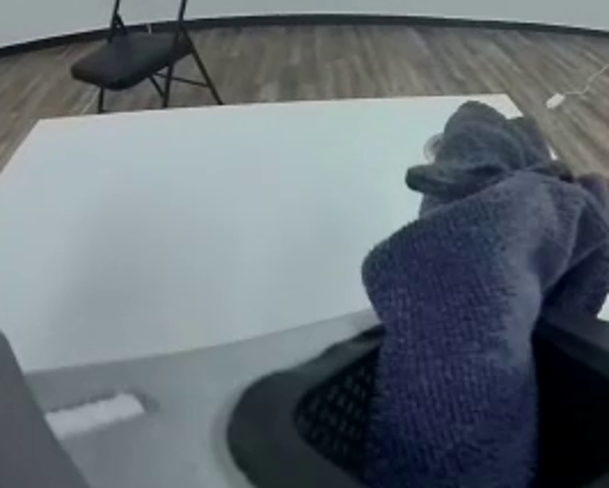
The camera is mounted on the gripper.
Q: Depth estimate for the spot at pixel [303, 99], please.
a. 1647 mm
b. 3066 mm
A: a
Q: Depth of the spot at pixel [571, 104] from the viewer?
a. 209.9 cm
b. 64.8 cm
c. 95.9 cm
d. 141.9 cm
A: d
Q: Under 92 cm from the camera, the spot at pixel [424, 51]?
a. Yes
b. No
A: b
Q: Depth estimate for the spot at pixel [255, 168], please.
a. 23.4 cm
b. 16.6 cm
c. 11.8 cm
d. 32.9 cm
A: d
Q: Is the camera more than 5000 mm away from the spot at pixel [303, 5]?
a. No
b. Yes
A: a
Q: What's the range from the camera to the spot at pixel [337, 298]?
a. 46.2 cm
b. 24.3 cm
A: b
